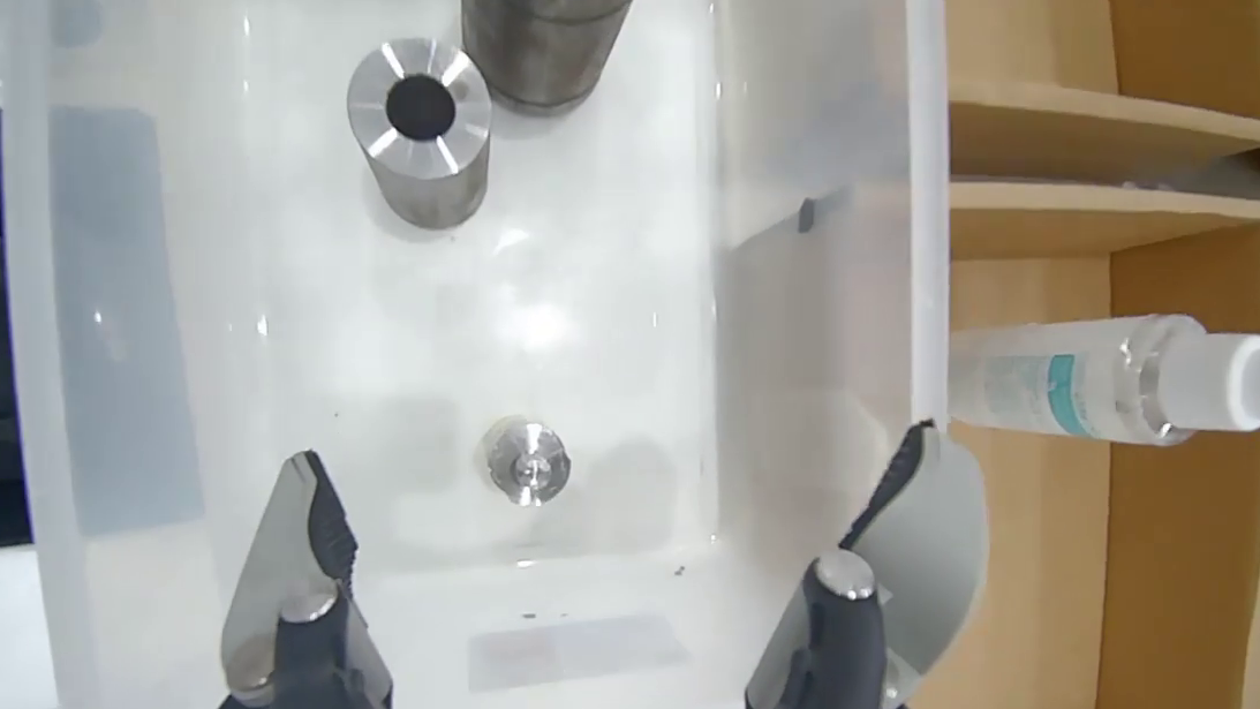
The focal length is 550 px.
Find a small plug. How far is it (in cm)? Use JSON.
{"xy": [522, 464], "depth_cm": 16.6}
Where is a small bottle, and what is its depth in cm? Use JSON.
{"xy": [1080, 382], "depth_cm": 16.4}
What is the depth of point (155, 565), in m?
0.13
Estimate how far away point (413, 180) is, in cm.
15.0
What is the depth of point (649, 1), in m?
0.20
